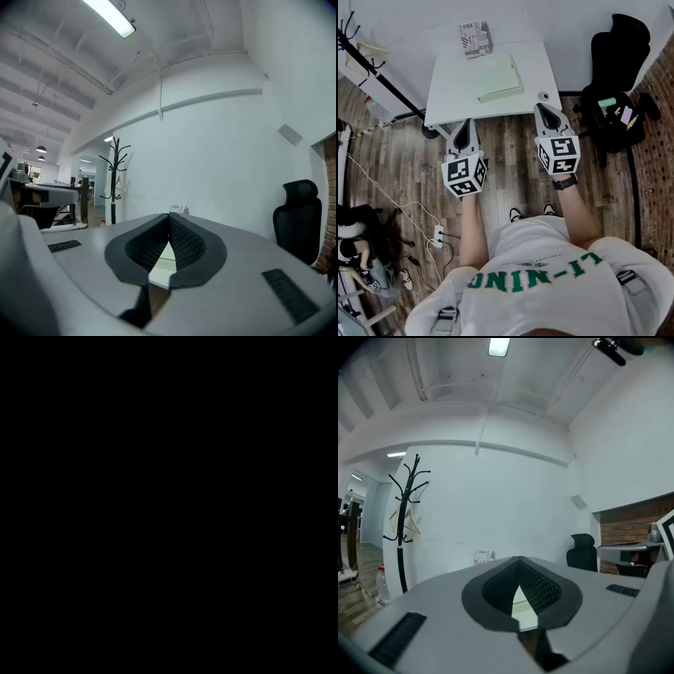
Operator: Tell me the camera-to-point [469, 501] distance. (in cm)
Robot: About 95.6 centimeters.
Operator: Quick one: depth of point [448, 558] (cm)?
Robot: Depth: 80.3 centimeters.
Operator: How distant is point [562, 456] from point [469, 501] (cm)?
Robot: I get 140.0 centimeters.
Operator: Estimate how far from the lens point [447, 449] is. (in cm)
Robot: Its depth is about 105.0 centimeters.
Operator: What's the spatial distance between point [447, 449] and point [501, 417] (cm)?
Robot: Straight line: 92.7 centimeters.
